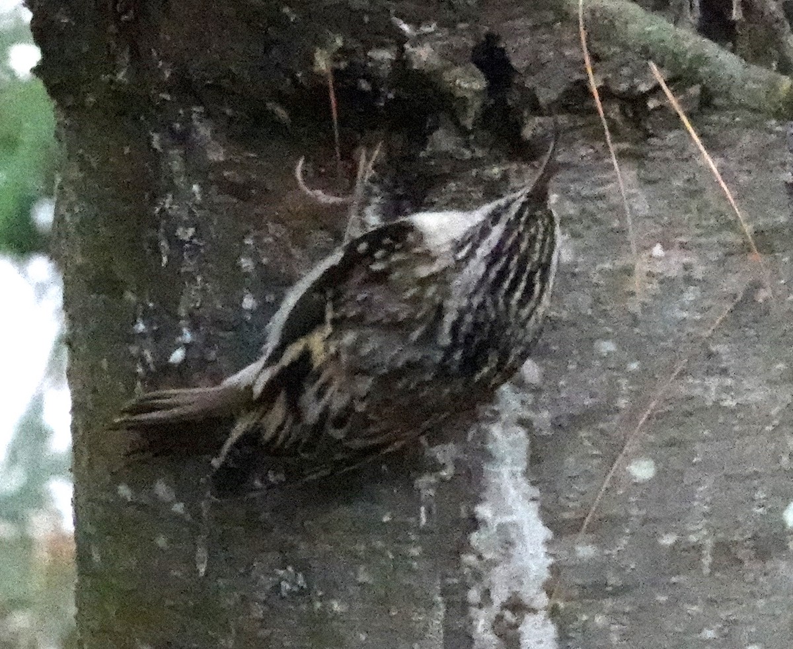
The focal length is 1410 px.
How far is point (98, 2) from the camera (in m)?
0.334
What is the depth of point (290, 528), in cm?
33.4
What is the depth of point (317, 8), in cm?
31.5
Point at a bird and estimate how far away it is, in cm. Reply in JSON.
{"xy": [378, 343], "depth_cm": 32.9}
